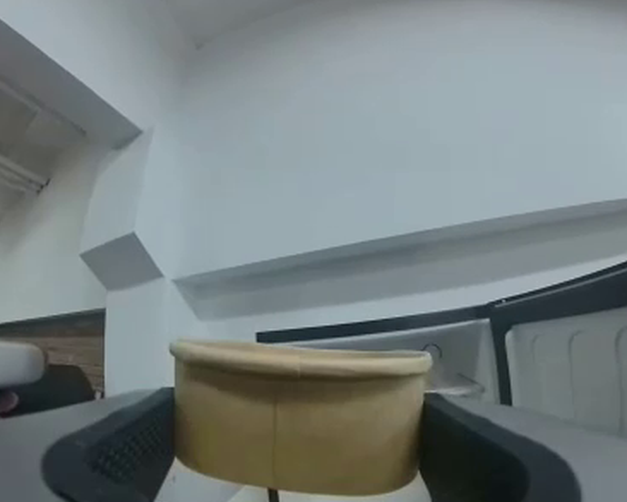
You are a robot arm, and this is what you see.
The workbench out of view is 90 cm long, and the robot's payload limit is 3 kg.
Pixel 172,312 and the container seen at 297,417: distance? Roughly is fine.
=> 988 mm
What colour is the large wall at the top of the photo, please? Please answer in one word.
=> White
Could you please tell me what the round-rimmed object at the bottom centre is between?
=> Two dark gripper fingers
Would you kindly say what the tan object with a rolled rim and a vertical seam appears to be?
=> A paper cup or bowl
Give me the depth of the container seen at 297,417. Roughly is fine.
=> 60 mm
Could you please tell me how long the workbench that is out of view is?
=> The workbench is 90 cm long.
